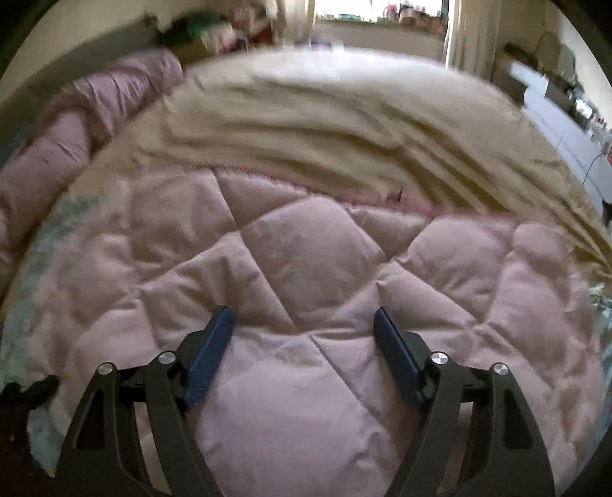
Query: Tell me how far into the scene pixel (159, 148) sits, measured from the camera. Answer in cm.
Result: About 37.9 centimeters.
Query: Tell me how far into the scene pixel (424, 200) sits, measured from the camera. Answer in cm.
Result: About 24.5 centimeters.
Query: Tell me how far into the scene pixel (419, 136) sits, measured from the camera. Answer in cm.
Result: About 31.5 centimeters.
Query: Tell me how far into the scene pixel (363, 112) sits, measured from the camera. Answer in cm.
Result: About 36.4 centimeters.
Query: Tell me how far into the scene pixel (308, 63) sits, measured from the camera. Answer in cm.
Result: About 65.4 centimeters.
